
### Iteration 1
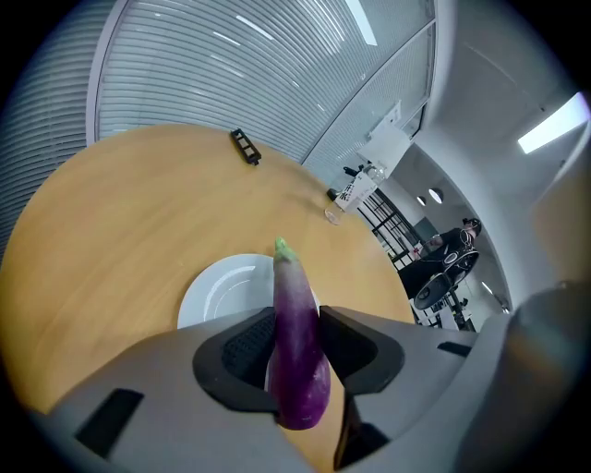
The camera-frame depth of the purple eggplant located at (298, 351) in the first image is 79 millimeters.
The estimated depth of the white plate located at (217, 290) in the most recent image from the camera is 119 millimeters.

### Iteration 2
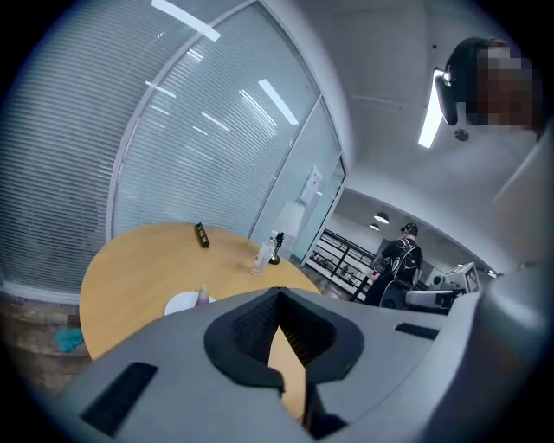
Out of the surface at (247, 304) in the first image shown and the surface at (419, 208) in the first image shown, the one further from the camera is the surface at (419, 208) in the first image shown.
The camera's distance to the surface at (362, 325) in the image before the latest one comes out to 66 millimeters.
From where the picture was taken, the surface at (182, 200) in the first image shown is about 162 millimeters away.
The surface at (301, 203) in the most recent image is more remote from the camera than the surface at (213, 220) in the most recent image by 801 millimeters.
